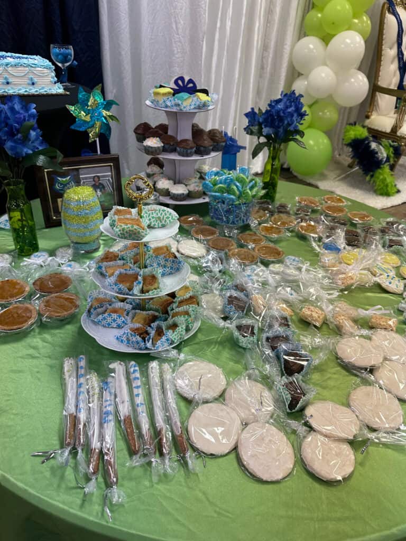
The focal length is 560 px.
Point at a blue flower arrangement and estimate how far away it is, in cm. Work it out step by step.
Pixel: (275, 133)
Edge pixels: (268, 197), (284, 92)
Apparent span = √((284 - 268)² + (197 - 92)²) = 106 px
Physical span ≈ 34.4 cm
Depth = focal length × physical span / apparent span = 560 × 34.4 / 106 = 181.7 cm
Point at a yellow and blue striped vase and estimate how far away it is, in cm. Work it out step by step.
Pixel: (82, 218)
Edge pixels: (77, 186), (86, 252)
Apparent span = √((86 - 77)² + (252 - 186)²) = 67 px
Physical span ≈ 18.6 cm
Depth = focal length × physical span / apparent span = 560 × 18.6 / 67 = 155.5 cm
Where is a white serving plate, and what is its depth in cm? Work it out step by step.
Pixel: (116, 345)
Edge pixels: (84, 329), (191, 335)
Apparent span = √((191 - 84)² + (335 - 329)²) = 107 px
Physical span ≈ 24.7 cm
Depth = focal length × physical span / apparent span = 560 × 24.7 / 107 = 129.3 cm
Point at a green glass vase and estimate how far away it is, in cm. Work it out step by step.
Pixel: (20, 218)
Edge pixels: (12, 178), (28, 254)
Apparent span = √((28 - 12)² + (254 - 178)²) = 78 px
Physical span ≈ 21.3 cm
Depth = focal length × physical span / apparent span = 560 × 21.3 / 78 = 152.9 cm
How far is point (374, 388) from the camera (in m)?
1.22
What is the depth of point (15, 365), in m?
1.22
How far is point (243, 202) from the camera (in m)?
1.70
